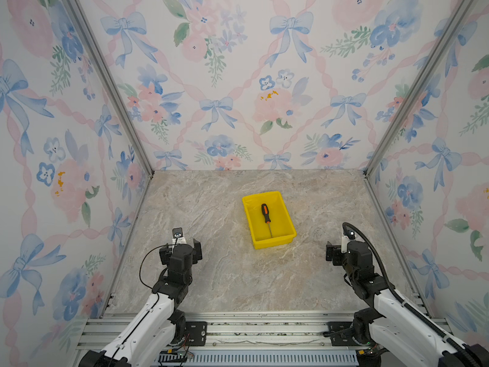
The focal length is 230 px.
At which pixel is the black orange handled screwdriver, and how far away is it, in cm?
(265, 209), 103.8 cm
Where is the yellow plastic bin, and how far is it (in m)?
(283, 231), 0.999 m
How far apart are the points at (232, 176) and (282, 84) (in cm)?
50.0
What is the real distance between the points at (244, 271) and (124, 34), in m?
0.942
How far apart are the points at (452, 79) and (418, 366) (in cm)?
86.4
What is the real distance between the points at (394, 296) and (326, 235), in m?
0.425
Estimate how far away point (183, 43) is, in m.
0.799
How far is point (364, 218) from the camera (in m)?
1.037
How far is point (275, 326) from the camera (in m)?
0.782
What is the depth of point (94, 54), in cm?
78.6
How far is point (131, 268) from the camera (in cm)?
89.8
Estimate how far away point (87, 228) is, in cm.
77.2
